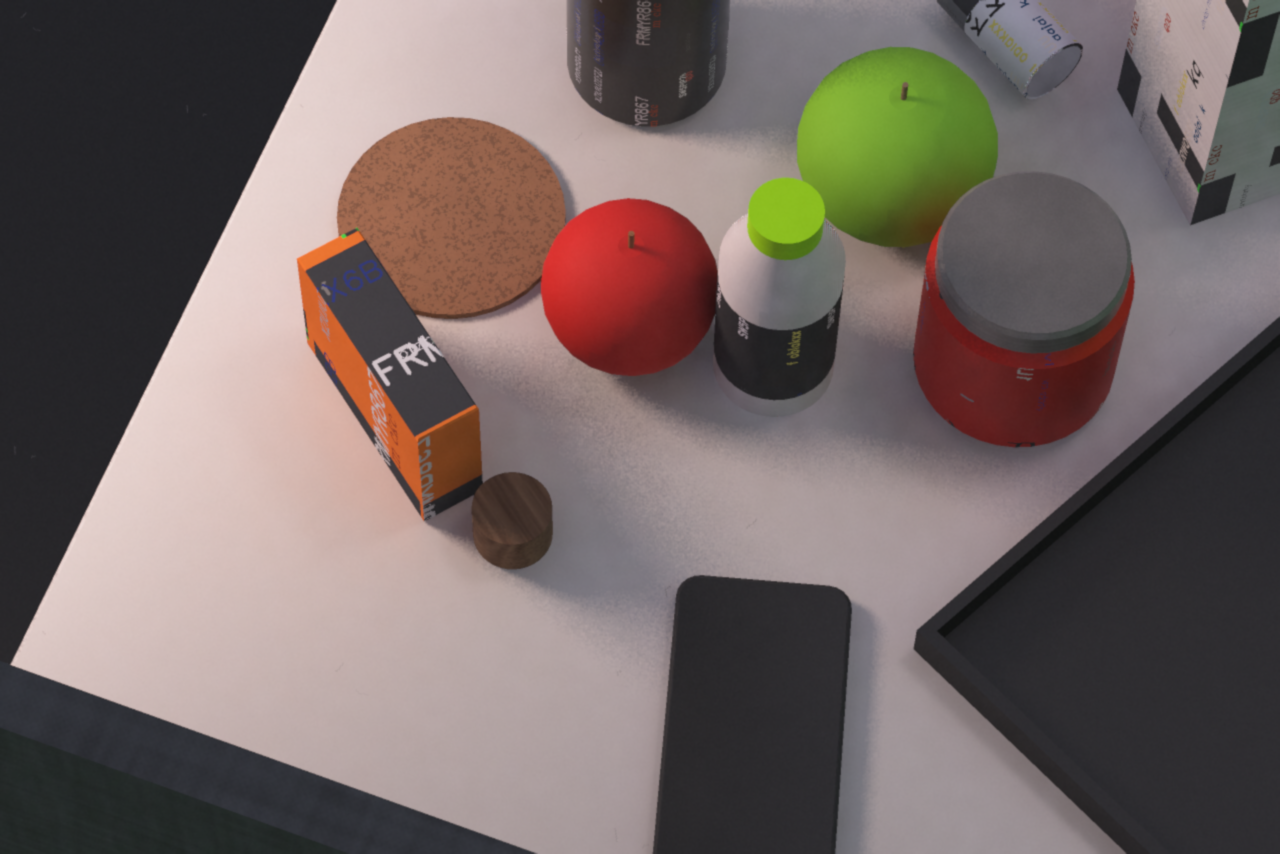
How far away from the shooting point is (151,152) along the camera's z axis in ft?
8.765

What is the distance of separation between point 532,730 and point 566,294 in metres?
0.178

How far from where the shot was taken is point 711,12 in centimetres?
168.5

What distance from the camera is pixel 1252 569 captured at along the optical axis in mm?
1652

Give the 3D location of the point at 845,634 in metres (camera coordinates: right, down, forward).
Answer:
(0.083, 0.083, 1.631)

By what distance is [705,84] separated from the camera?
173.2cm

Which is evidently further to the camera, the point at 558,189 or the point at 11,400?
the point at 11,400

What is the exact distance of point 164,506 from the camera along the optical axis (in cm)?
166.3

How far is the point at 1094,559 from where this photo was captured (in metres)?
1.654

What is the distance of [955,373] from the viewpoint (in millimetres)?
1641

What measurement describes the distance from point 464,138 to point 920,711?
1.065ft

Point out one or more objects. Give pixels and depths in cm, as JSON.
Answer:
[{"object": "bottle", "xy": [778, 301], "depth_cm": 160.4}, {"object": "jar", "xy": [1023, 309], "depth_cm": 160.3}]

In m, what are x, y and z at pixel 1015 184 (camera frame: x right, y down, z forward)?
(0.151, -0.097, 1.629)

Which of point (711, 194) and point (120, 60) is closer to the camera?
point (711, 194)

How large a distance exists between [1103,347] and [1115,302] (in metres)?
0.022

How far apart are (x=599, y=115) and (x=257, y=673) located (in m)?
0.297

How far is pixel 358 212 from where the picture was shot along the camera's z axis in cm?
172.4

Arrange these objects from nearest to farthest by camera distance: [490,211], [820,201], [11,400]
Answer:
[820,201], [490,211], [11,400]
